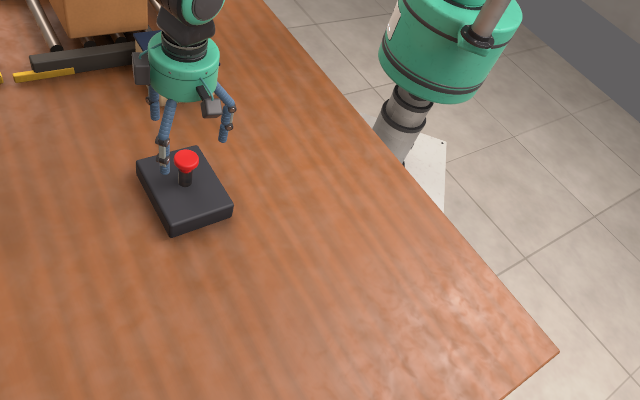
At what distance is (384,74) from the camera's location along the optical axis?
2.814m

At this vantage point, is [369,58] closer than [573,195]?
No

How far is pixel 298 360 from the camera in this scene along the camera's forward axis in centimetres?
82.7

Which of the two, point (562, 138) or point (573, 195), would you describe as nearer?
point (573, 195)

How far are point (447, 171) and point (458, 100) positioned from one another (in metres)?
1.013

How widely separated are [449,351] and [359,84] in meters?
2.007

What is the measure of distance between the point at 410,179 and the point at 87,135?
2.357 feet

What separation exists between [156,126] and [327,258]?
47.3 centimetres

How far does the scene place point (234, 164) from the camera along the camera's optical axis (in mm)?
1056

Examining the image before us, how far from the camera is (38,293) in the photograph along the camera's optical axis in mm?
785

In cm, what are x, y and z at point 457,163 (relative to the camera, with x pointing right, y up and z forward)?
(70.4, 18.7, 249.6)

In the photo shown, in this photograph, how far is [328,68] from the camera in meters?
2.711

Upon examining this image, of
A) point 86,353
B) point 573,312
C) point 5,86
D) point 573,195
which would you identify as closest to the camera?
point 86,353

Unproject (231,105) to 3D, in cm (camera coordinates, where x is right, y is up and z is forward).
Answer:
(-14.6, 15.6, 80.7)

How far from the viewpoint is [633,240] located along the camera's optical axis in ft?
8.135

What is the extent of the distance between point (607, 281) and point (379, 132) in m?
1.383

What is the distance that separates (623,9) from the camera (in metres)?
4.025

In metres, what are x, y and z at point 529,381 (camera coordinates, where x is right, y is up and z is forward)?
(0.787, -0.682, 1.832)

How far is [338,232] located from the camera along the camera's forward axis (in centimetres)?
101.5

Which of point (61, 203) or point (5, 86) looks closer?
point (61, 203)

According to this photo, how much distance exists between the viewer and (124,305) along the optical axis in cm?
80.9

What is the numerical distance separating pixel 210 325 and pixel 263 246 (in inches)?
7.42

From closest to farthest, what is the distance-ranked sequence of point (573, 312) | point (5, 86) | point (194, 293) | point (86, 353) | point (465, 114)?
1. point (86, 353)
2. point (194, 293)
3. point (5, 86)
4. point (573, 312)
5. point (465, 114)
